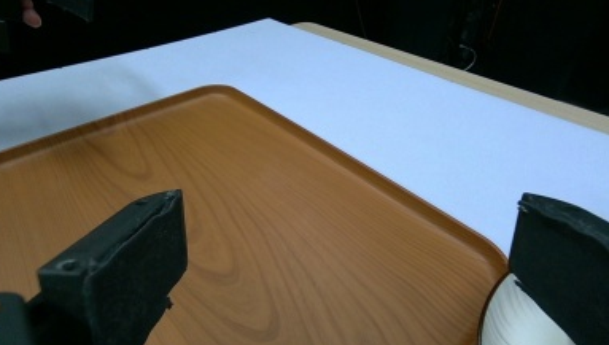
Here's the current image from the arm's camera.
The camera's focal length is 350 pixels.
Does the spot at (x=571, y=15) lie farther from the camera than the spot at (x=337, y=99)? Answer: Yes
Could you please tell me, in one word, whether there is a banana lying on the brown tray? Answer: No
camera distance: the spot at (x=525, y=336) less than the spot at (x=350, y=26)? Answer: Yes
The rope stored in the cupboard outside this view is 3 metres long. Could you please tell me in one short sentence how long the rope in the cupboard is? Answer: The rope in the cupboard is 3 metres long.
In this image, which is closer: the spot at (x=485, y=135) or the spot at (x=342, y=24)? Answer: The spot at (x=485, y=135)
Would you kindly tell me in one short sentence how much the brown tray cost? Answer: I'm sorry, but I can't tell the tray's price from the photo.
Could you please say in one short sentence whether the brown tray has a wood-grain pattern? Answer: Yes, the brown tray has a wood-grain pattern.
